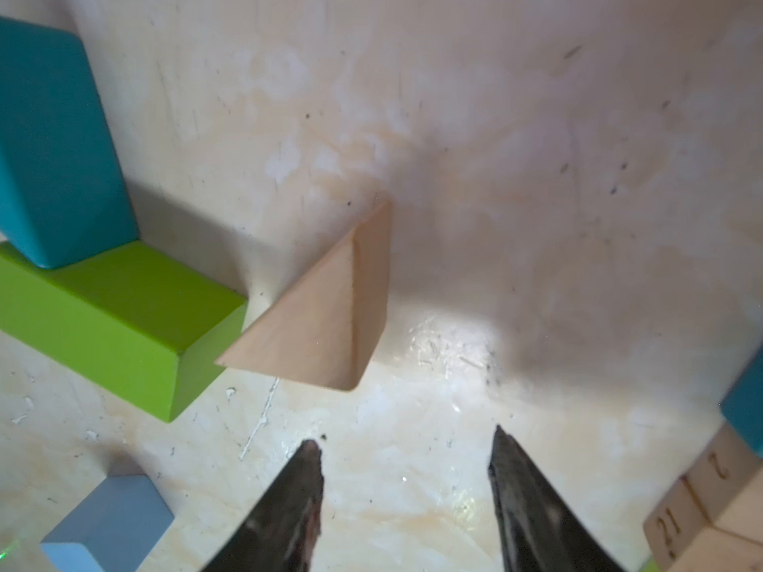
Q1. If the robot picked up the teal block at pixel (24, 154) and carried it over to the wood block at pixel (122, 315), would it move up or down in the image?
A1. Down

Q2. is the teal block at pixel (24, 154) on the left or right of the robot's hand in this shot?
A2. Left

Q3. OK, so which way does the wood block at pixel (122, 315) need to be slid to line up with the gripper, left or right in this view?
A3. Right

